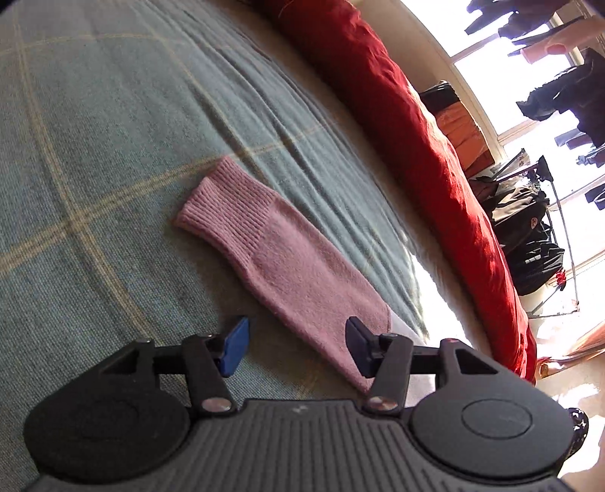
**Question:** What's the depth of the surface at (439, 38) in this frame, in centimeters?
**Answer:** 151.4 centimeters

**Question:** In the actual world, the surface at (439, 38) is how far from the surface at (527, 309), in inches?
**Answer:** 100.5 inches

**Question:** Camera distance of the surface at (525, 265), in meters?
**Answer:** 1.541 meters

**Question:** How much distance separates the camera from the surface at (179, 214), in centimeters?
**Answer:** 13.4 centimeters

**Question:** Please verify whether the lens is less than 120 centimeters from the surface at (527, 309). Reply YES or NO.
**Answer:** NO

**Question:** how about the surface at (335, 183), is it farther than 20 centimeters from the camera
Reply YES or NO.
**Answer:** YES

